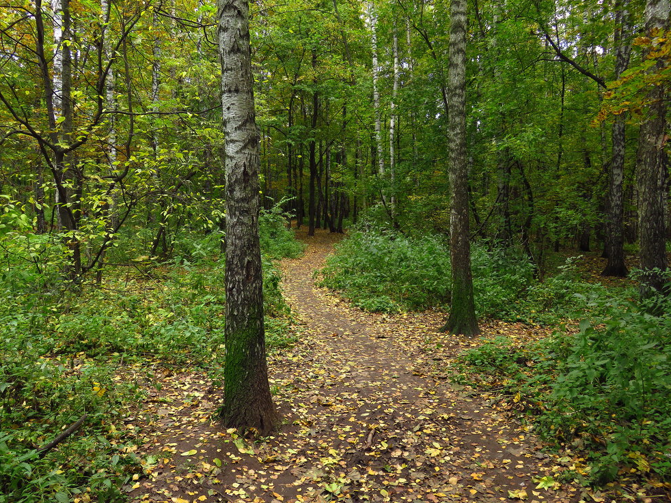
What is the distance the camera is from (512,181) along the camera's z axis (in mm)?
12044

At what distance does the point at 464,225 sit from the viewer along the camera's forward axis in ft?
24.5

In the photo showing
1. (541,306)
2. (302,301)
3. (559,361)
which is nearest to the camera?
(559,361)

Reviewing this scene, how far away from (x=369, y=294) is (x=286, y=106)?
20.3m

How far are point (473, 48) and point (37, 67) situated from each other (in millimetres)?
14013

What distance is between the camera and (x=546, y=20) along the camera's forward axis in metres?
11.4

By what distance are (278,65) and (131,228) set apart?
14152 millimetres

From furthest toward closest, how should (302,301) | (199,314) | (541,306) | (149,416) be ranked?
(302,301) > (541,306) > (199,314) > (149,416)

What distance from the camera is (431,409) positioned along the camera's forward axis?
201 inches

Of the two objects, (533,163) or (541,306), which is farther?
(533,163)

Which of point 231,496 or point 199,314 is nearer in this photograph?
point 231,496

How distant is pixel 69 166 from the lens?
19.5 ft

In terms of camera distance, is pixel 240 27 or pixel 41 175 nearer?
pixel 240 27

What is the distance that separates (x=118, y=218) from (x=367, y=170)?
53.8 ft

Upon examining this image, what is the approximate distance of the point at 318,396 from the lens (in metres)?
5.33

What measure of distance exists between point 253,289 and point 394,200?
14.1 metres

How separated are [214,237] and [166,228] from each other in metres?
1.41

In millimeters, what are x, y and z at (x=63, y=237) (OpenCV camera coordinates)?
(-4480, -239, 5824)

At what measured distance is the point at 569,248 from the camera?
71.1 ft

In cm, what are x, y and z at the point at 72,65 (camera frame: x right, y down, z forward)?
(-502, -355, 671)

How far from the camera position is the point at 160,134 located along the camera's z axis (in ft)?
27.7

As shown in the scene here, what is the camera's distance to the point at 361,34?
20545 millimetres

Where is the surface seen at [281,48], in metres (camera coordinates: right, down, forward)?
(-3.13, -11.69, 20.35)
